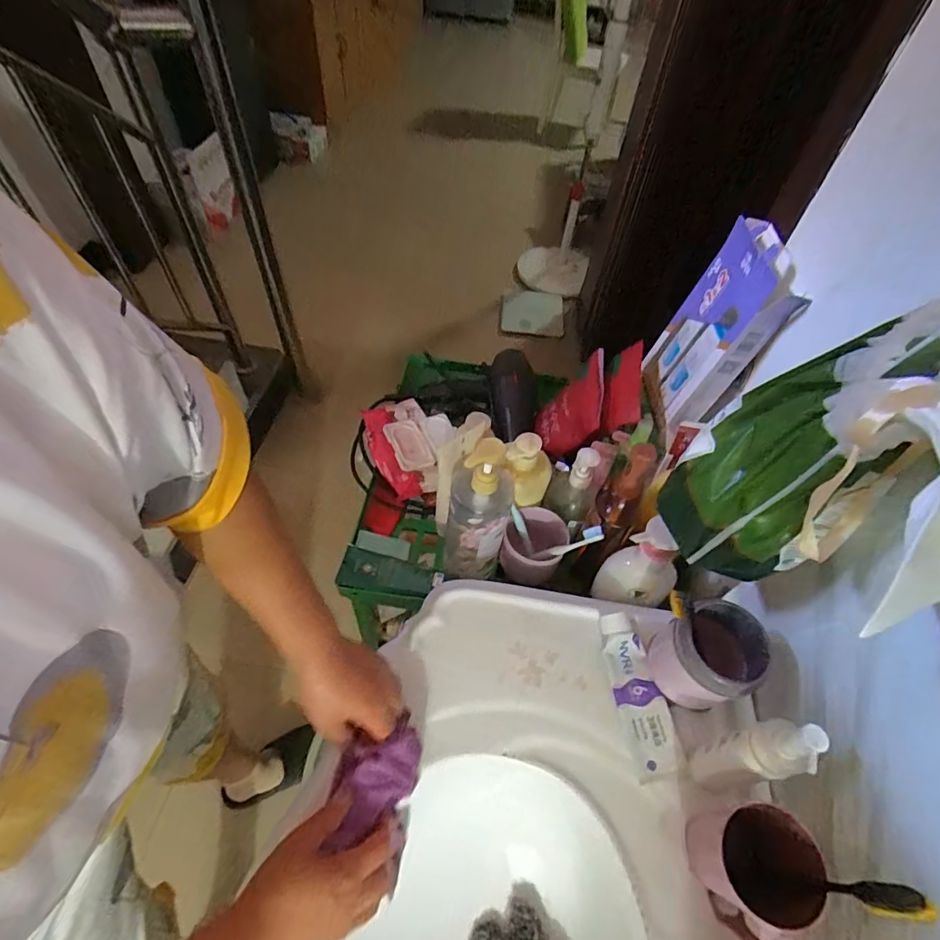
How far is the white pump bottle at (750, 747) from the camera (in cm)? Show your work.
Endpoints: (691, 755), (828, 750)
Physical size ≈ 12.1 cm
Size in pixels = √((828 - 691)² + (755 - 750)²) = 137 px
Focal length ≈ 490 px
Distance from the camera = focal length · physical size / size in pixels = 490 · 12.1 / 137 = 43.3 cm
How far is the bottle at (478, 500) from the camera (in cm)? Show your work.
Endpoints: (490, 436), (470, 579)
Physical size ≈ 18.5 cm
Size in pixels = √((490 - 470)² + (579 - 436)²) = 144 px
Distance from the camera = focal length · physical size / size in pixels = 490 · 18.5 / 144 = 63.0 cm
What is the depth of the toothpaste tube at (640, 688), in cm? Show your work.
Endpoints: (609, 613), (666, 776)
Physical size ≈ 18.7 cm
Size in pixels = √((666 - 609)² + (776 - 613)²) = 173 px
Distance from the camera = focal length · physical size / size in pixels = 490 · 18.7 / 173 = 53.0 cm
